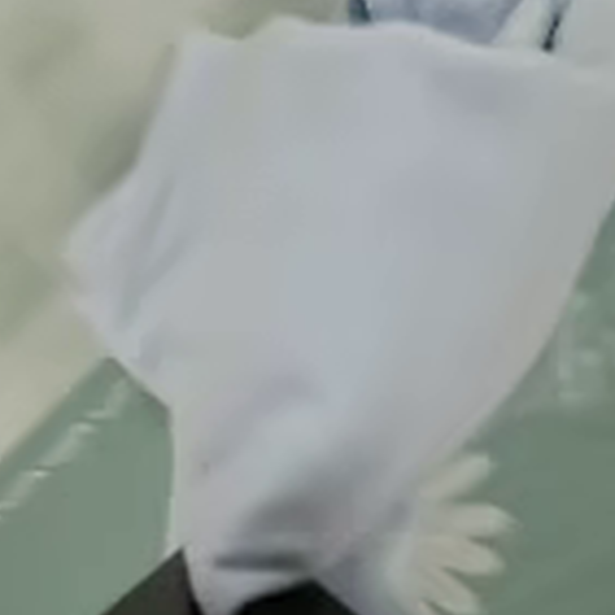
Q: Checking: how far is the spot at pixel (2, 429) from my camera right now? Measure in centimeters.
A: 46.4
Q: Judging from the image, how far is the spot at pixel (2, 429) from the spot at pixel (10, 582)? Measure in centimeters.
A: 7.4
Q: For this image, determine the depth of the spot at pixel (111, 438). Measure in centimeters.
A: 44.4
Q: Estimate how far from the lens the spot at pixel (10, 582) is. Measure in centimeters.
A: 46.4
Q: What's the range from the camera to the spot at pixel (128, 211)? Measure in centimeters.
A: 43.6
Q: Along the viewing direction, how far away is the spot at pixel (150, 433)? Measure in centimeters.
A: 43.7
Q: i need the depth for the spot at pixel (58, 394)
Measure in centimeters.
A: 45.3
Q: Determine the distance from the spot at pixel (58, 394) to the spot at pixel (111, 438). Measure in centimeters.
A: 3.3
